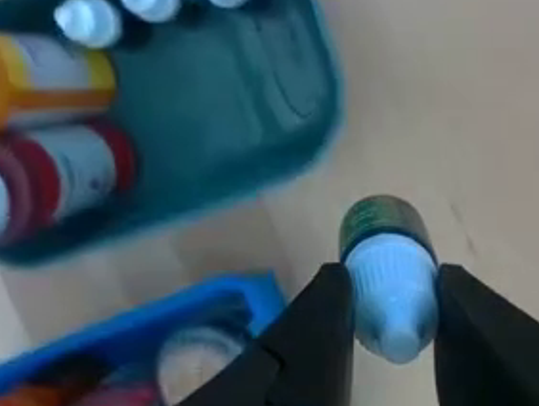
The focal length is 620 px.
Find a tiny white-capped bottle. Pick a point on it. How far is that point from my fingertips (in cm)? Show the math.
Where the fingertips would meet: at (388, 292), depth ≈ 11.0 cm
Tiny white-capped bottle: at (85, 16), depth ≈ 22.2 cm
Ahead = object depth - fingertip depth = 22.2 - 11.0 = 11.2 cm
Right of the fingertips ≈ -9.9 cm
Down from the fingertips ≈ -7.9 cm
Total distance = sqrt(ahead^2 + right^2 + down^2) = sqrt(11.2^2 + (-9.9)^2 + (-7.9)^2) = 16.9 cm
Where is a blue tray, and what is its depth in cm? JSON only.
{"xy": [123, 339], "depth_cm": 25.3}
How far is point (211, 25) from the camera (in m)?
0.256
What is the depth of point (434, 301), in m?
0.096
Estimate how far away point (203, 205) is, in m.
0.215
